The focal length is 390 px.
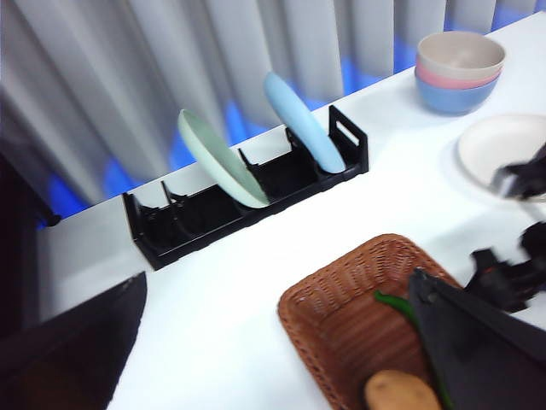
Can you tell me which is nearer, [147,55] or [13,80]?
[13,80]

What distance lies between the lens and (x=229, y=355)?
0.516m

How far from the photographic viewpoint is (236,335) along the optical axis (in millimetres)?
533

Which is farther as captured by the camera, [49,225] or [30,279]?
[49,225]

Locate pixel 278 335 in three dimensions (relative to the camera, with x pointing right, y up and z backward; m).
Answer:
(-0.001, -0.175, -0.523)

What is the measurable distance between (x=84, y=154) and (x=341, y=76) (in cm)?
54.8

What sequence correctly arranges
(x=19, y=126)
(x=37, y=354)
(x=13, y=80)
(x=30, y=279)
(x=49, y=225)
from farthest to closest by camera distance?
1. (x=49, y=225)
2. (x=19, y=126)
3. (x=13, y=80)
4. (x=30, y=279)
5. (x=37, y=354)

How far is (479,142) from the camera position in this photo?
2.274 ft

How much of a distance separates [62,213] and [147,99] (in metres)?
0.291

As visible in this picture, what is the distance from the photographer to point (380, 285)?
53.5 centimetres

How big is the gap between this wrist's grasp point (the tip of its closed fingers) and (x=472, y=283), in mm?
387

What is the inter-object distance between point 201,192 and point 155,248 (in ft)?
0.472

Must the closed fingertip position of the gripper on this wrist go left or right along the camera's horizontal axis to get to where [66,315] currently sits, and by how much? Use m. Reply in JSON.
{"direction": "left", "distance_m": 0.053}

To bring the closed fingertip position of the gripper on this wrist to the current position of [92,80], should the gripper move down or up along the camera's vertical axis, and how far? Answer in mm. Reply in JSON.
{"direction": "up", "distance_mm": 228}

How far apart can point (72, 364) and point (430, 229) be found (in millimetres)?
578

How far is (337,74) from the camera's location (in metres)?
0.829

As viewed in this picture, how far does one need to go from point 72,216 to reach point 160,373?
1.340 feet

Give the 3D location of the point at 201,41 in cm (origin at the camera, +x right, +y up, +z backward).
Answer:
(-13.7, 28.9, -68.5)

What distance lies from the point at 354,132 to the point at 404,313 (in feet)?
1.049

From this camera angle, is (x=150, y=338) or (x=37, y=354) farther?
(x=150, y=338)

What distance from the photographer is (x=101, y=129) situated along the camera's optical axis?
0.689 meters

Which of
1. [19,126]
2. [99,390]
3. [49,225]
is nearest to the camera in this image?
[99,390]

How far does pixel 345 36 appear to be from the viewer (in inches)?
31.78

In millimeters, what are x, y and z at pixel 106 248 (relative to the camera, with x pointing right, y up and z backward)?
(-307, -75, -690)

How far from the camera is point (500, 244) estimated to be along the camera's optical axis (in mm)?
555

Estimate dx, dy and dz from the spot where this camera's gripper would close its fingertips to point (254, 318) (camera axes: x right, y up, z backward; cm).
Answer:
(-3.5, -13.2, -41.4)

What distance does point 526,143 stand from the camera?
0.675m
